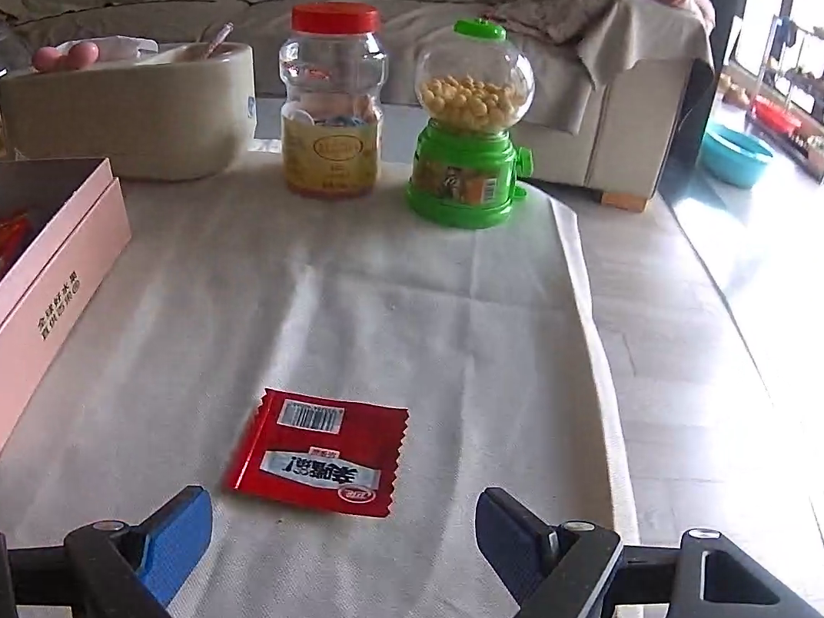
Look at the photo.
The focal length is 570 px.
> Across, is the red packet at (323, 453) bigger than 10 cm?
No.
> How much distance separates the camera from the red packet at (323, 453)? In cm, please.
26.2 cm.
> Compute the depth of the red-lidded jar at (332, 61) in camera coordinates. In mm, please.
371 mm.
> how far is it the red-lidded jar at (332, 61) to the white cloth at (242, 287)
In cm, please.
17.8 cm.
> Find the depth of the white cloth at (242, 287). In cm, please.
35.6 cm.
